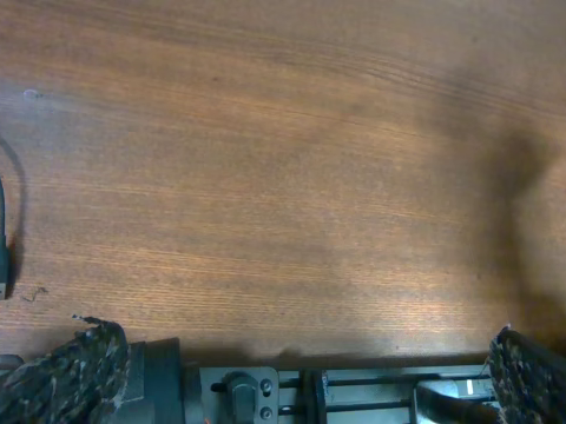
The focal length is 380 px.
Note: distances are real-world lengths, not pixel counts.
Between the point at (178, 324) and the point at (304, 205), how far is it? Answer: Approx. 6.3 inches
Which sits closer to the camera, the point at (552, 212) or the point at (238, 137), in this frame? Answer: The point at (238, 137)
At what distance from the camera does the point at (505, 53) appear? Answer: Approx. 20.9 inches
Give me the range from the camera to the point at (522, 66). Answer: Approx. 20.9 inches
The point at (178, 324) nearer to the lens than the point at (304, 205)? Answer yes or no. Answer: Yes
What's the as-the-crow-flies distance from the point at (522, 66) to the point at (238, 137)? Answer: Approx. 17.5 inches
